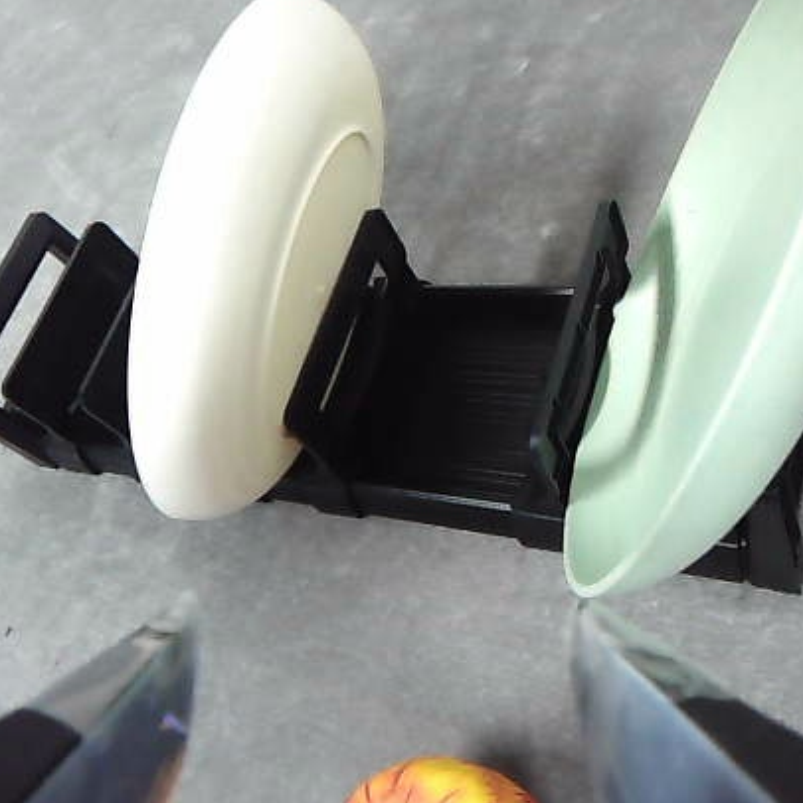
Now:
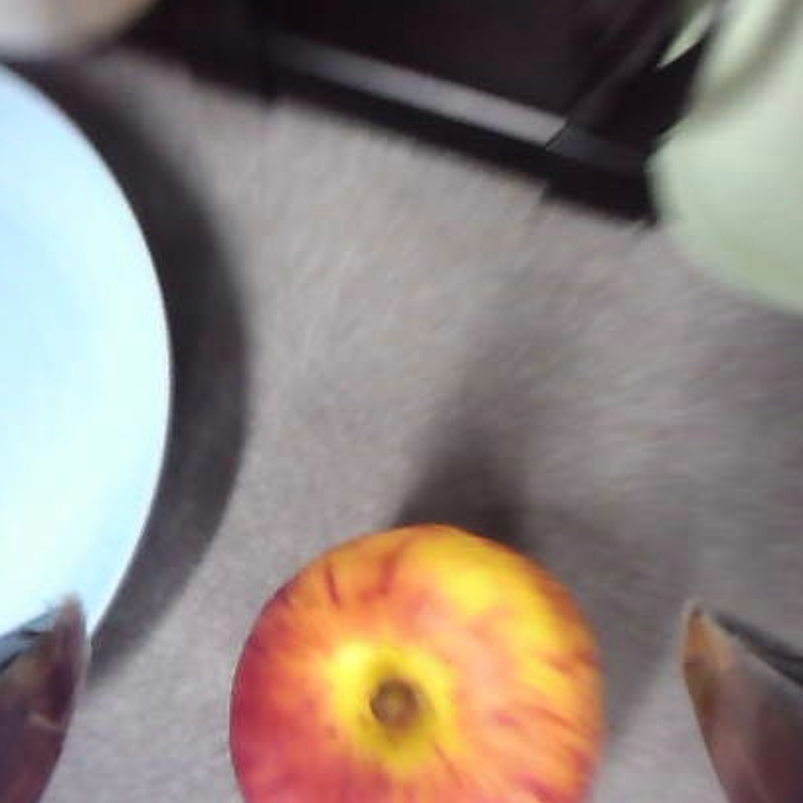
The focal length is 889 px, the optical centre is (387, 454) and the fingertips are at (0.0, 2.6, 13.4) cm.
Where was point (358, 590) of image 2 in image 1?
[381, 793]
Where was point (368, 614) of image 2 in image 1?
out of view
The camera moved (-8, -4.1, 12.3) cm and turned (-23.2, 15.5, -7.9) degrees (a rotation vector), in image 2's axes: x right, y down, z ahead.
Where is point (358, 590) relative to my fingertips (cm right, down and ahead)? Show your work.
In image 1: (381, 793)
Lens distortion: small
With the camera's turn undone = (381, 793) rotated by (23.2, -15.5, 7.9) degrees = (118, 402)
Parallax in x = 118 - 358 = -240 px
Pixels from centre = 118 - 387 = -269 px
Depth = (focal length * move right - pixels from centre * move ahead) / parallax = (889 * (-8) - (-269) * 12.3) / (-240) = (-7112 - (-3308.7)) / (-240) = -3803.3 / (-240) = 15.8 cm
Right of the camera = (x - centre x) * depth / focal length = (358 - 387) * 15.8 / 889 = -0.5 cm
Down from the camera = (y - centre y) * depth / focal length = (590 - 454) * 15.8 / 889 = 2.4 cm
From the fingertips = (right, down, depth) - fingertips = (-0.5, 2.4, 15.8) - (0.0, 2.6, 13.4) = (-0.5, -0.2, 2.4) cm
If I closed now, would that point be between the fingertips? no
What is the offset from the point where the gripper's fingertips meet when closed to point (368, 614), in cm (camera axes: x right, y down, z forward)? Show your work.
In image 1: out of view, so can't triangulate
Estimated depth ~ 15.7 cm
Right of the camera = (x - centre x) * depth / focal length = (368 - 387) * 15.7 / 889 = -0.3 cm
Down from the camera = (y - centre y) * depth / focal length = (614 - 454) * 15.7 / 889 = 2.8 cm
From the fingertips = (right, down, depth) - fingertips = (-0.3, 2.8, 15.7) - (0.0, 2.6, 13.4) = (-0.3, 0.2, 2.3) cm
If I closed now, would that point be between the fingertips? no
